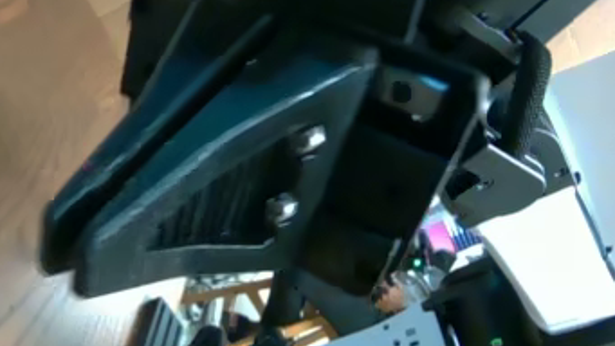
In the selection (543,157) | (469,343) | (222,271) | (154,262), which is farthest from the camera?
(469,343)

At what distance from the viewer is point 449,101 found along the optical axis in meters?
0.15

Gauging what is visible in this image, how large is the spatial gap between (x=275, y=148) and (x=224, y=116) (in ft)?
0.08

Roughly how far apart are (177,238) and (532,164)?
0.18 meters

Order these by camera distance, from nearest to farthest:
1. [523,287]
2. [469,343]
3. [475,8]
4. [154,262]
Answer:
[154,262], [475,8], [523,287], [469,343]

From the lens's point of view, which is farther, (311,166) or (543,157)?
(543,157)

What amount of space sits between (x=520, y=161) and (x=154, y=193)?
0.594 ft

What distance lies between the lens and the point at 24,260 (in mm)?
567

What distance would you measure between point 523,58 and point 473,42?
0.097ft

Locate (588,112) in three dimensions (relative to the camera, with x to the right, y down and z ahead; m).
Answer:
(1.642, -0.362, 3.681)

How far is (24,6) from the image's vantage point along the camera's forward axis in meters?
0.73

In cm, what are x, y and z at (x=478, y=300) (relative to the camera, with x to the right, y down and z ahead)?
(12.7, 9.5, 46.5)

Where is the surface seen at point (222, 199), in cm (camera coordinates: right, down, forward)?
(-2.1, 0.6, 14.1)

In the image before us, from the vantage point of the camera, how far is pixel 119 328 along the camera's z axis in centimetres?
68.1

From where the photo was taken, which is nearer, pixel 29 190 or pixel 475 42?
pixel 475 42

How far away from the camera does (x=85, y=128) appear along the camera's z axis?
772 millimetres

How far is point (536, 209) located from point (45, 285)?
1.585 ft

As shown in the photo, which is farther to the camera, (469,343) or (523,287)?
(469,343)

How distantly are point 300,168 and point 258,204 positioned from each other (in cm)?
1.4

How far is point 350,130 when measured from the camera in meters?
0.16

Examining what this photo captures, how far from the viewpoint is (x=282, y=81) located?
135 millimetres

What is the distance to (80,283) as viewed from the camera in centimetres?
10.5

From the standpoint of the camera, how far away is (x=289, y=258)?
0.17 metres
